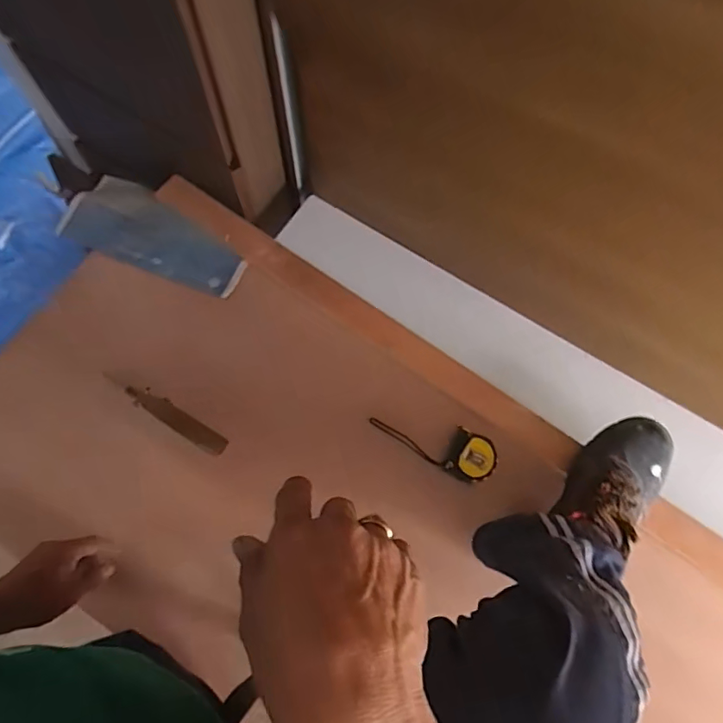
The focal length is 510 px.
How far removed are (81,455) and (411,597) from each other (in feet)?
2.223

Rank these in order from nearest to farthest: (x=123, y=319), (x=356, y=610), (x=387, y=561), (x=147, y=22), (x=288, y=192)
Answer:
(x=356, y=610) < (x=387, y=561) < (x=147, y=22) < (x=123, y=319) < (x=288, y=192)

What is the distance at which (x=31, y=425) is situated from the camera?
2.574ft

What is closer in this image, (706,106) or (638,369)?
(706,106)

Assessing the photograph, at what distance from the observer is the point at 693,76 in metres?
0.567

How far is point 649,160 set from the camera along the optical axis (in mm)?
659

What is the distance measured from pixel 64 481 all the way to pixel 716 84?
3.244 feet

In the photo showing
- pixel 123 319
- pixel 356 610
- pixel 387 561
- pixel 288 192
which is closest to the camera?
pixel 356 610

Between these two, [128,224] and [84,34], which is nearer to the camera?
[84,34]

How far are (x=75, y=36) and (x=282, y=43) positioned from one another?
33.1 cm

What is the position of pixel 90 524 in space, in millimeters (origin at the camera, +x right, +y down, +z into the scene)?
(-397, 239, 753)

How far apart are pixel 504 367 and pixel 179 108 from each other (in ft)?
2.212

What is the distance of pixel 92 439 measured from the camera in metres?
0.780

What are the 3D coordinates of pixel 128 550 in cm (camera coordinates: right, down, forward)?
(-33.4, 27.1, 73.6)

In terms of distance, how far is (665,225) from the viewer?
28.33 inches

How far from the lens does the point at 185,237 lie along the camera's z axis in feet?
2.732

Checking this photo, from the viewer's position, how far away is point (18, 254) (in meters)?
1.638

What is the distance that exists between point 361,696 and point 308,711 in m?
0.023

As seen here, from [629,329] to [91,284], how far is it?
873 millimetres

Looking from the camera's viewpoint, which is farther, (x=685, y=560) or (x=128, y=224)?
(x=128, y=224)

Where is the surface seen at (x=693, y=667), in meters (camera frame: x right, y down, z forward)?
(0.457, 0.421, 0.709)

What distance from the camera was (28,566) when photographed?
58.3cm

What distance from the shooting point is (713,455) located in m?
0.864
